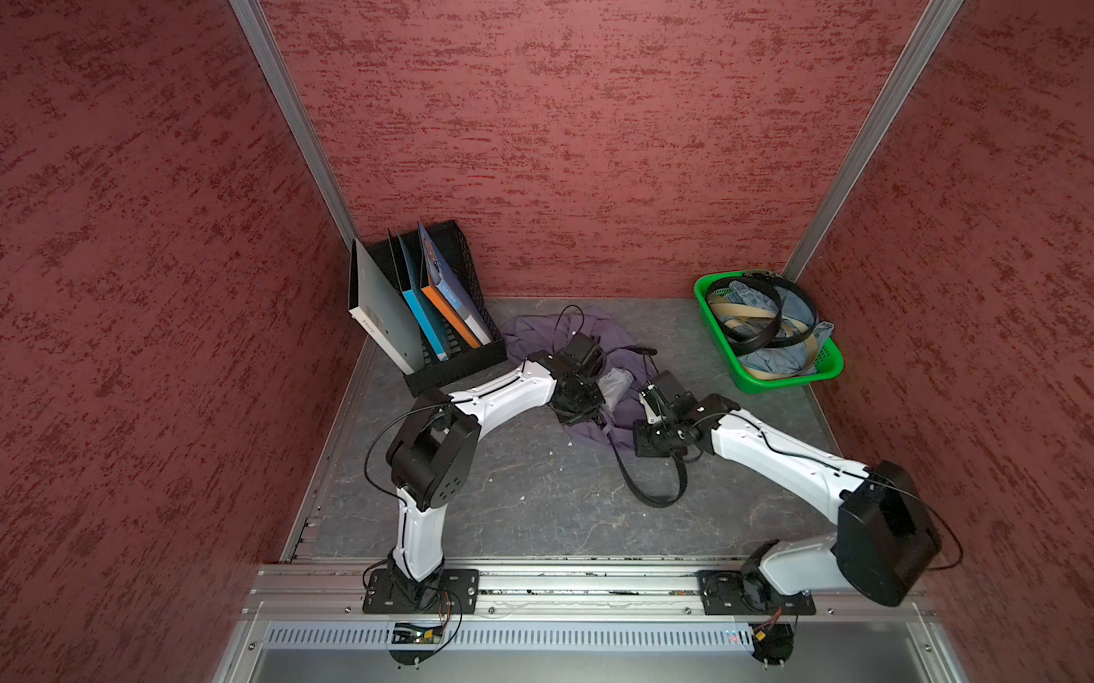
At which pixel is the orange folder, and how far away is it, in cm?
(443, 309), 89.6 cm
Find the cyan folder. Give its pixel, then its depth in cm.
(424, 309), 86.4 cm
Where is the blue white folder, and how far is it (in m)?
(441, 271), 0.851 m
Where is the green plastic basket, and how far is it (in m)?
(828, 362), 1.012 m
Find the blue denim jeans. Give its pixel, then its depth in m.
(775, 329), 0.988 m
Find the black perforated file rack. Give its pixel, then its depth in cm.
(432, 267), 88.0 cm
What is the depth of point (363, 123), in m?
0.88
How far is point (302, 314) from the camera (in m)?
0.89
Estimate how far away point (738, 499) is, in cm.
86.8
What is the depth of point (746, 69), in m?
0.79
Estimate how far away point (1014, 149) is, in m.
0.61
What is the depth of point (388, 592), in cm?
74.9
